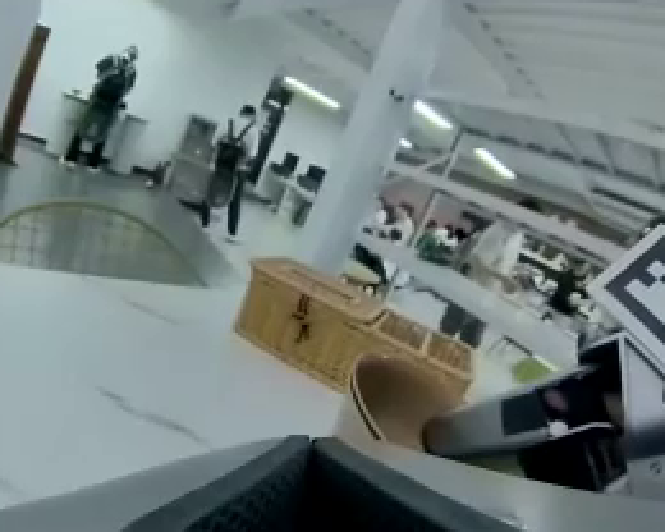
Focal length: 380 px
Operator: In this picture, how far from the camera is the point at (397, 395)? (Unit: metres)
Robot: 0.232 metres
Operator: Which one is less deep in the scene, the spot at pixel (543, 85) or the spot at pixel (8, 85)?
Robot: the spot at pixel (8, 85)
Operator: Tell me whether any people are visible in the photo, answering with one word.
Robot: Yes
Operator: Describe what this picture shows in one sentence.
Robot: A tilted view from above a gripper shows a white marbled tabletop with a wicker basket, a tan cup-like container and a black-and-white marker, while people stand and sit in a large bright room behind.
Operator: Estimate the true distance between the spot at pixel (494, 420) and the point at (397, 395). (Unit: metres)
Robot: 0.059 metres
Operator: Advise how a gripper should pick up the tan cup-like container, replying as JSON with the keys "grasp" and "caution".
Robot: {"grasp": "Pinch the rim with one finger inside and one outside, then lift straight up", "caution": "Grip gently and avoid bumping the grey object beside it"}
